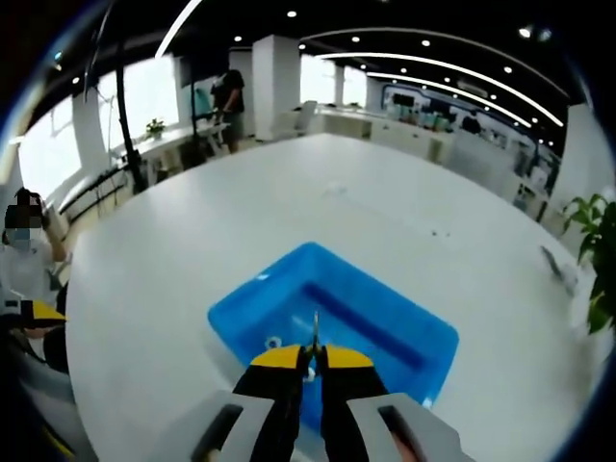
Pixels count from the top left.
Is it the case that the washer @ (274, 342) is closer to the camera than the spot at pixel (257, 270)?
yes
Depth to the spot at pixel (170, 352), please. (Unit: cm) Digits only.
15.0
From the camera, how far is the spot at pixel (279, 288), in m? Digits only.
0.192
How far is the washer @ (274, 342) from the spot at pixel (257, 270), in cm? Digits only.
9.8
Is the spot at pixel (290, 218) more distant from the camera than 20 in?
no
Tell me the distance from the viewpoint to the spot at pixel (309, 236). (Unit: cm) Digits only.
29.6
